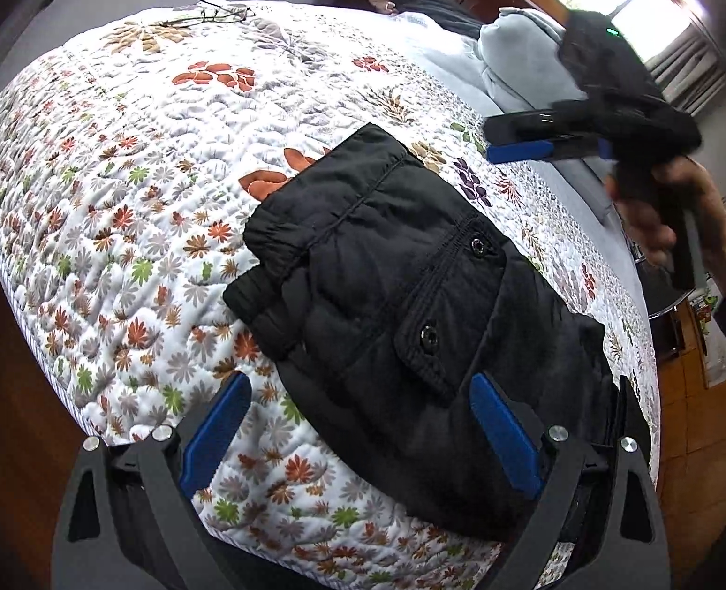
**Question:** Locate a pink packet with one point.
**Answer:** I don't see the pink packet anywhere in the frame.

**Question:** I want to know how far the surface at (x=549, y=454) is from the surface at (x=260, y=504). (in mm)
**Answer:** They're about 122 millimetres apart.

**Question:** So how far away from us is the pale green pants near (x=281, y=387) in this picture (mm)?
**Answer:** This photo doesn't show any pale green pants.

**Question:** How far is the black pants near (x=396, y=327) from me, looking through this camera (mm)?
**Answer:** Roughly 117 millimetres.

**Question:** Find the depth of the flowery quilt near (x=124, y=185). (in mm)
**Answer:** 114 millimetres or so.

